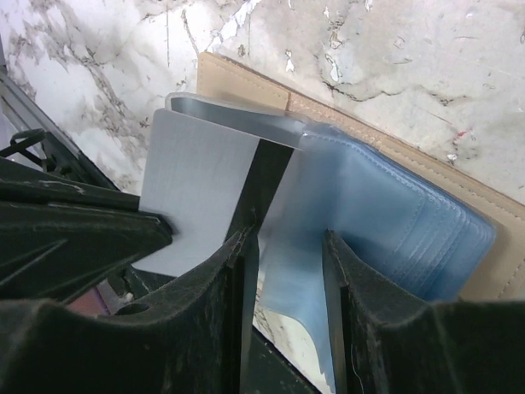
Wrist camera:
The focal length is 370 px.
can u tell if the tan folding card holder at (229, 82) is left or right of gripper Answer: Left
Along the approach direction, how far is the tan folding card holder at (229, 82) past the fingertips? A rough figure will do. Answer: 7 centimeters
